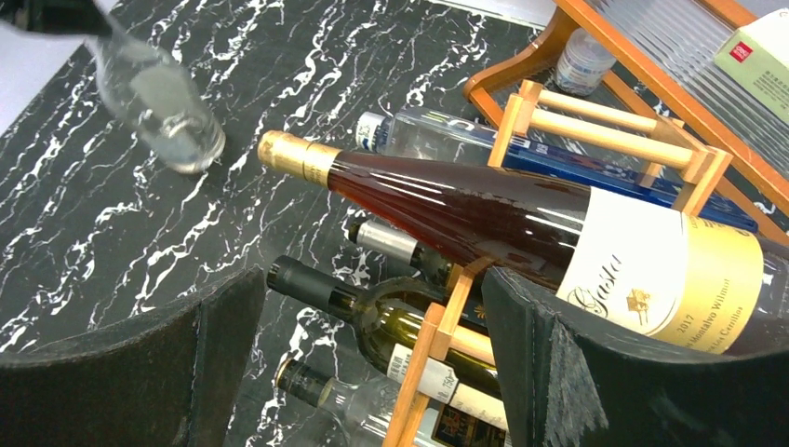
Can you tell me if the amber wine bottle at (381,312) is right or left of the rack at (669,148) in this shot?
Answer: Left.
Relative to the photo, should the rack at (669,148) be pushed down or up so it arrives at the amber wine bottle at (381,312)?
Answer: Down.
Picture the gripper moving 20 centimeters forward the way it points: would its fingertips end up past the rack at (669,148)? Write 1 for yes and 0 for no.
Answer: 1
